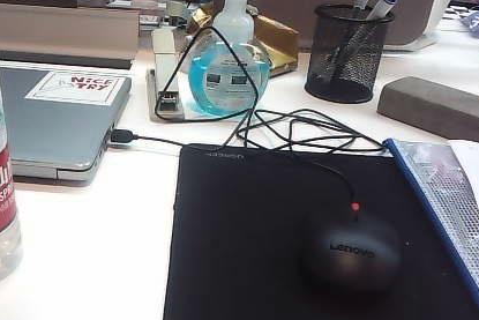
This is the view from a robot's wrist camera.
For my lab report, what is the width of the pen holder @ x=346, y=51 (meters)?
approx. 0.079 m

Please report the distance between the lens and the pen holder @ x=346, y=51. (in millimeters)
approx. 618 mm

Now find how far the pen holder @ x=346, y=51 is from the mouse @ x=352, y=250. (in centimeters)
approx. 36.0 cm

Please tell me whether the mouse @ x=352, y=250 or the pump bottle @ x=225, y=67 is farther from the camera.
the pump bottle

